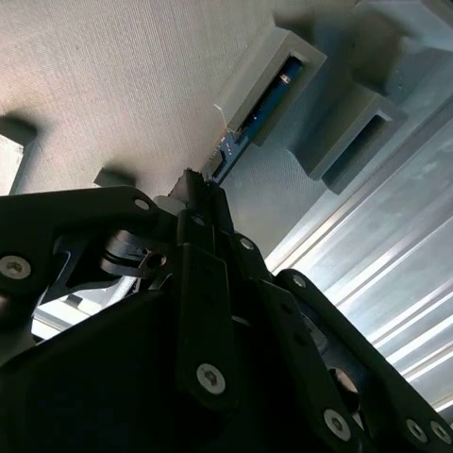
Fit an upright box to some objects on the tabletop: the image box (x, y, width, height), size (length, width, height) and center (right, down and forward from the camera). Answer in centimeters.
- gray plastic block: [215, 19, 112, 120]; [3.5, 1.7, 2.6]; [1.3, -5.1, 13.4] cm
- gray plastic block: [294, 83, 113, 110]; [3.4, 1.6, 2.7]; [4.3, -3.5, 14.7] cm

